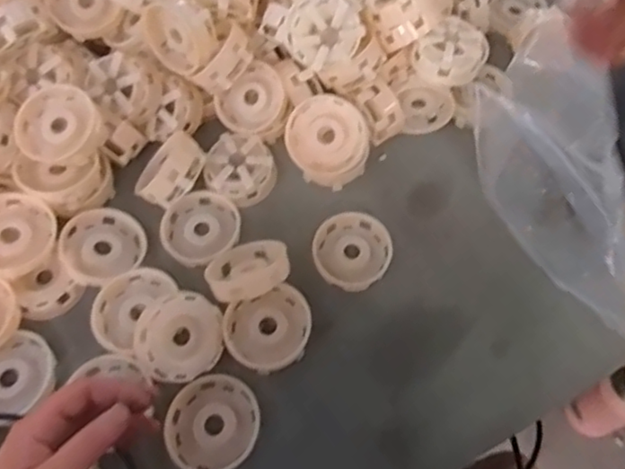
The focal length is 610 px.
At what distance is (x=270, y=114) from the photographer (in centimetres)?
57.1

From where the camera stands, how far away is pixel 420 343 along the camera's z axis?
1.658 ft

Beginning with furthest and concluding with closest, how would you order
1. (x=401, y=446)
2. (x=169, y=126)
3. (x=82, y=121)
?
(x=169, y=126) → (x=82, y=121) → (x=401, y=446)

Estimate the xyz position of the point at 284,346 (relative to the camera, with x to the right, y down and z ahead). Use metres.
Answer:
(-0.021, 0.086, 0.498)

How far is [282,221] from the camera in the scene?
581 millimetres

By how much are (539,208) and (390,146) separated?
0.512 feet

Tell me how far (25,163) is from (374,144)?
12.44 inches

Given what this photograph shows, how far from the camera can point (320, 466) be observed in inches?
18.87

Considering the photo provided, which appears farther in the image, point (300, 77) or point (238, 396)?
point (300, 77)

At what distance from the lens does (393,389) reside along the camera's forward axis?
0.496 metres

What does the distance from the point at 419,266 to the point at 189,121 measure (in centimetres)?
25.6

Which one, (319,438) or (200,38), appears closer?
(319,438)

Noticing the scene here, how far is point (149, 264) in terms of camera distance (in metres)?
0.539

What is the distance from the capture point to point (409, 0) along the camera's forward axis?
52.6 centimetres

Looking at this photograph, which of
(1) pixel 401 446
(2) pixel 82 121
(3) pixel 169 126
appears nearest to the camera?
(1) pixel 401 446

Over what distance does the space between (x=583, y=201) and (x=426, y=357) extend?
0.182 m

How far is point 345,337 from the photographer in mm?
520

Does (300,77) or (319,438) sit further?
(300,77)

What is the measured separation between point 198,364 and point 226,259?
91 mm

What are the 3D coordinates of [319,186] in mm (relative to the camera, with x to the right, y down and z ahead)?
(7, -48, 591)

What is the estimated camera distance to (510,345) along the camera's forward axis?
48.5 cm

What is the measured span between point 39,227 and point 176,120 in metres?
0.150

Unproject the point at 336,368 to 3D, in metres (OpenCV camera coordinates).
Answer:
(0.020, 0.105, 0.508)
